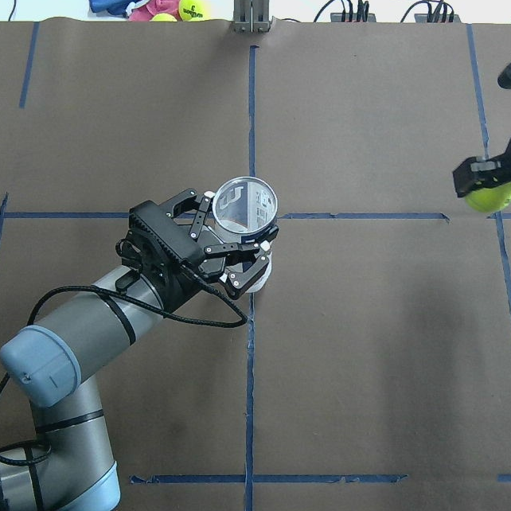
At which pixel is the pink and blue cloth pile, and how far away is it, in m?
(131, 8), 1.156 m
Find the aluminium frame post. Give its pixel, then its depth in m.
(251, 13), 0.991 m
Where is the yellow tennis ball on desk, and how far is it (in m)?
(189, 8), 1.125 m
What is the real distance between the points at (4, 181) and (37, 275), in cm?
18.2
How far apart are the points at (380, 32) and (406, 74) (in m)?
0.105
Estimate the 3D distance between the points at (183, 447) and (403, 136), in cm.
61.9
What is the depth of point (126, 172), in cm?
92.7
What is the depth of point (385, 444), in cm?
77.4
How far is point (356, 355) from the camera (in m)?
0.818
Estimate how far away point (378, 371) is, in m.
0.811
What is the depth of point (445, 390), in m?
0.800
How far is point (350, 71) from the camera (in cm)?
100.1
